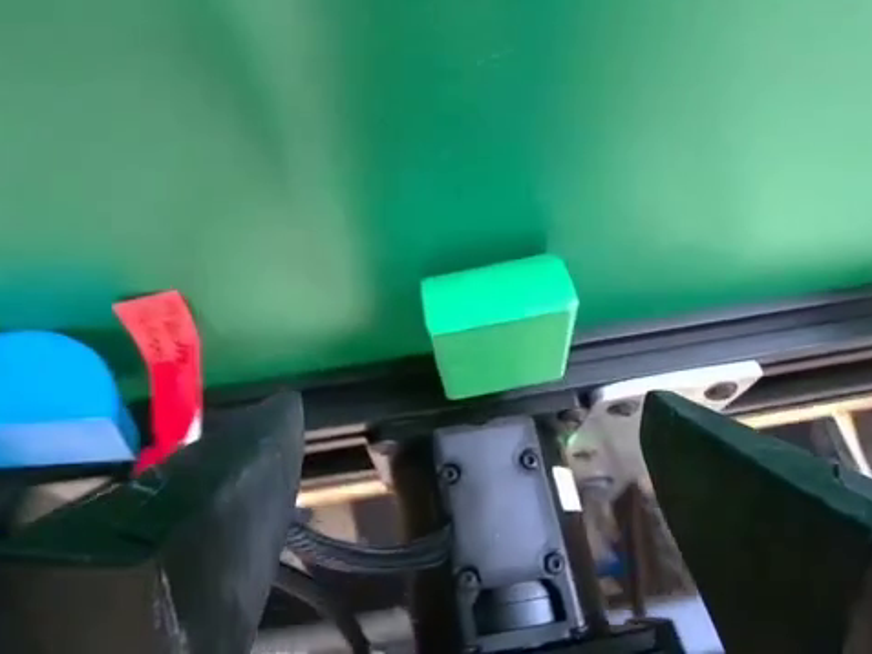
From the camera's view, to catch the thin red block at (161, 358) before it topples sideways into the green block at (499, 324), put the support on its right or left side?
right

Which arrow key, right or left, moves a cursor on this image from the green block at (499, 324) toward the thin red block at (161, 358)?
left

From the point of view of a person staring straight into this camera, is the rounded blue block at (17, 399) toward their left or right?
right

